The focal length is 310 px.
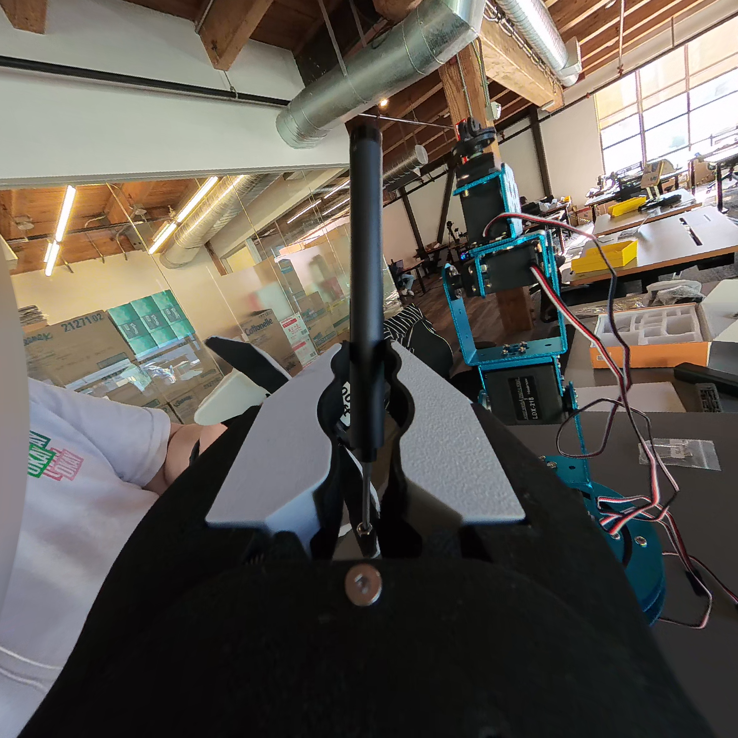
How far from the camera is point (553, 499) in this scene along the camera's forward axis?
0.067m

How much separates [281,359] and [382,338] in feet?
9.129

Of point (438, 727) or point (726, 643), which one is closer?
point (438, 727)

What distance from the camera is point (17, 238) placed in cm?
325.9

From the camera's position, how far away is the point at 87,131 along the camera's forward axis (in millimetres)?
1838

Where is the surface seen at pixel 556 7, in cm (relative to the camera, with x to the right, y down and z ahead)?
(251.2, -483.7, 414.3)

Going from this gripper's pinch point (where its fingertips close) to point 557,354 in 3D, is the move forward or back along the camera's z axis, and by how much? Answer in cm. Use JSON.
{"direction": "forward", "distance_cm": 2.3}

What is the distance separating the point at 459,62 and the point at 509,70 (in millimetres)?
1983

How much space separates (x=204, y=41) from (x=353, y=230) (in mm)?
3580

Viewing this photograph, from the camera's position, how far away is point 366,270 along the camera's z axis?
13.6 cm

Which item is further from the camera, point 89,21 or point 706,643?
point 89,21

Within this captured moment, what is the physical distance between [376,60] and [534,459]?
10.218 ft

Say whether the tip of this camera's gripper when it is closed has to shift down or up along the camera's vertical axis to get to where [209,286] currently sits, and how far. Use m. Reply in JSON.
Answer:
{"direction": "up", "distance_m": 0.624}

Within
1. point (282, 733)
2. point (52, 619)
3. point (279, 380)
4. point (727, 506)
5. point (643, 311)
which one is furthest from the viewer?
point (643, 311)

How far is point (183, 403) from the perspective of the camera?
7.131 feet

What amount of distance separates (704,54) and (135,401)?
9180mm

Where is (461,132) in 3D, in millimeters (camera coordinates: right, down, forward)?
(47, -120, 157)

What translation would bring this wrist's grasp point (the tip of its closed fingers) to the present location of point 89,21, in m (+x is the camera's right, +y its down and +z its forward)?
(-1.699, -2.104, 1.732)

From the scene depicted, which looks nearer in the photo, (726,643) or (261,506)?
(261,506)

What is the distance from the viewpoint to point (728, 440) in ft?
1.094

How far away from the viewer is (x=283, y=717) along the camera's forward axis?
0.125 feet

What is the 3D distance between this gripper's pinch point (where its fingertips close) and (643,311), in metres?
1.530

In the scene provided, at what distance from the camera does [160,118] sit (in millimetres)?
2149

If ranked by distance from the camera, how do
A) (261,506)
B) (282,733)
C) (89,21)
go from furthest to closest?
(89,21), (261,506), (282,733)

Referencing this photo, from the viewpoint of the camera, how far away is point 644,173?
3.457 meters

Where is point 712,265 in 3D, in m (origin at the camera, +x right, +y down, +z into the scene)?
(1.847, -0.558, 1.667)

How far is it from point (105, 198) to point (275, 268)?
2.604m
